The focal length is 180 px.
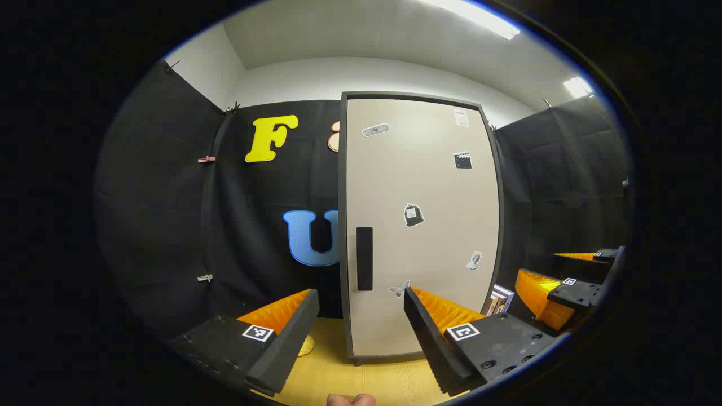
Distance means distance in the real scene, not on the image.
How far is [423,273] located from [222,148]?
3.638ft

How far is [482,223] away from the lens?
0.320 m

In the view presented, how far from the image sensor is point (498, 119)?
921 mm

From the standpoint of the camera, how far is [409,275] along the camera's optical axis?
333mm

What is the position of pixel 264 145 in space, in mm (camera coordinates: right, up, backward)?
(-481, 346, -782)

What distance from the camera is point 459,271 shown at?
323 millimetres

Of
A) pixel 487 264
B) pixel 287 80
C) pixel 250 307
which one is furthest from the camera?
pixel 287 80

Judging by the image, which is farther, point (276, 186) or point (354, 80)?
point (354, 80)

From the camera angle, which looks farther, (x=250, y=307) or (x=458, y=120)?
(x=250, y=307)

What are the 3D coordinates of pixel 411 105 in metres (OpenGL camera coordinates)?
(0.120, 0.263, -0.347)

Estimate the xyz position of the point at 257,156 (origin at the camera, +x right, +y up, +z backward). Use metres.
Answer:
(-0.512, 0.280, -0.773)

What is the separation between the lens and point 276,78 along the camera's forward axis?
2.820 ft

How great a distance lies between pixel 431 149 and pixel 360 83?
947mm

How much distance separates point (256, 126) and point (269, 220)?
1.966ft

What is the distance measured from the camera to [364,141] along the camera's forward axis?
353 mm

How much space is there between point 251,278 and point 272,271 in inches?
5.60

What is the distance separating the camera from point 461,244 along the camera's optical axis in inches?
12.80

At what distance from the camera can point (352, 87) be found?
0.900 m

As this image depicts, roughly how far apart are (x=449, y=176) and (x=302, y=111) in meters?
0.882

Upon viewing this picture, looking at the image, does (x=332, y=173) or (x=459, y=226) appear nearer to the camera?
(x=459, y=226)

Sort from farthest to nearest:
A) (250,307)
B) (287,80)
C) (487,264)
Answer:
(287,80), (250,307), (487,264)

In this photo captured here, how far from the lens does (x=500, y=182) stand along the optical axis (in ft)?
1.019

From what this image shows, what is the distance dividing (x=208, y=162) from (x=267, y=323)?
103.9 cm
